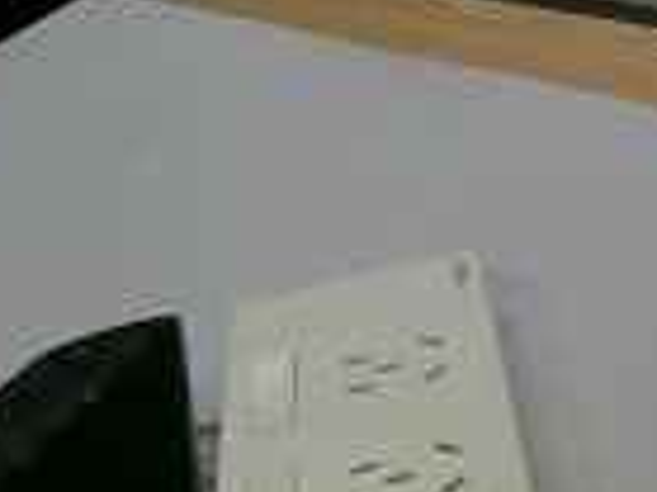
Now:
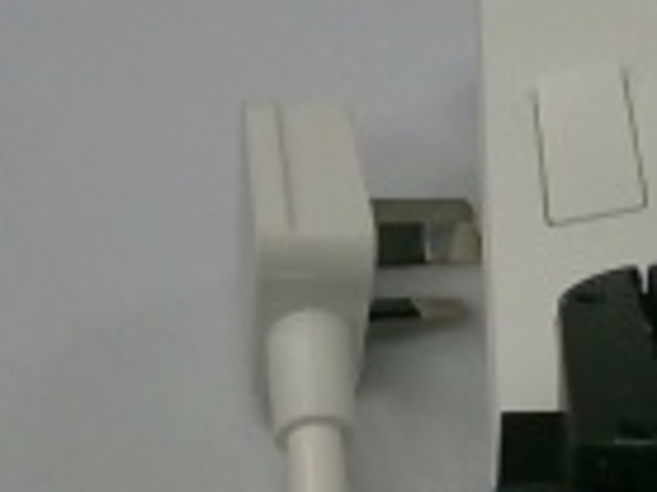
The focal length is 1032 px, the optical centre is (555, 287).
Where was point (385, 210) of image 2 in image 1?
hidden
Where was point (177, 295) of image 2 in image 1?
hidden
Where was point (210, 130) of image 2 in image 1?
hidden
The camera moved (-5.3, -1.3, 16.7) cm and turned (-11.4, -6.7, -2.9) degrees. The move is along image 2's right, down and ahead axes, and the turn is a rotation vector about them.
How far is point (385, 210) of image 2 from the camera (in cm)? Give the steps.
Same point in image 1: hidden, so can't triangulate
Estimated depth ≈ 15.8 cm
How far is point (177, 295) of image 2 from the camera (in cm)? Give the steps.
Same point in image 1: hidden, so can't triangulate
Estimated depth ≈ 17.9 cm
